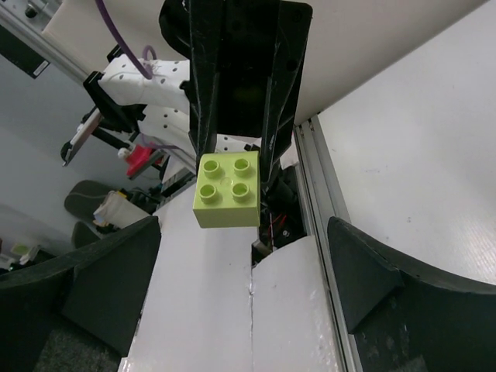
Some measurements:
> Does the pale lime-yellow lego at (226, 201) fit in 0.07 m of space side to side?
yep
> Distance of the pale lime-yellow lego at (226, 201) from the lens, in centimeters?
14.8 cm
